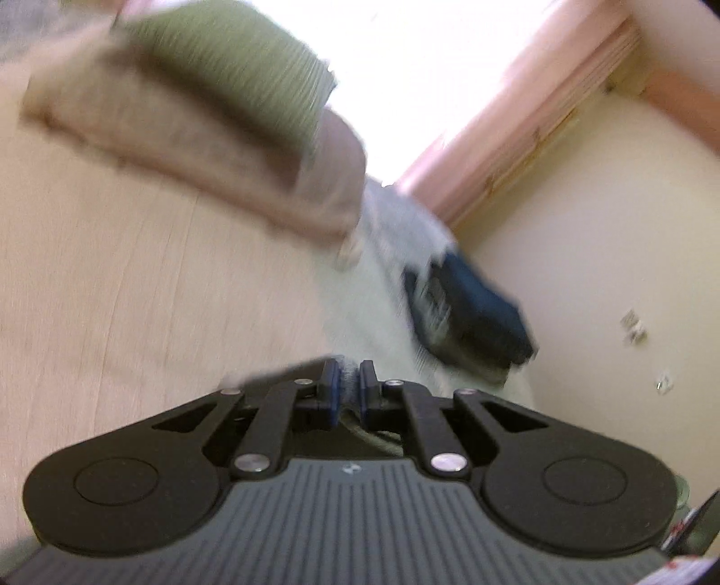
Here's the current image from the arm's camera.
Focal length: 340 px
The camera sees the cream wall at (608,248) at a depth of 1.611 m.
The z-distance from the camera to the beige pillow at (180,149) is 0.477 m.
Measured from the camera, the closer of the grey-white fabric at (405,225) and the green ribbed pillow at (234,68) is the green ribbed pillow.
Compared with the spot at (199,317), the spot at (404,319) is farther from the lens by 0.362 m.
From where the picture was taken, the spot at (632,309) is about 1.390 m away.
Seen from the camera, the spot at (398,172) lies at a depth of 1.794 m.
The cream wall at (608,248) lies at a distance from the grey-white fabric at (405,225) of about 1.412 m.
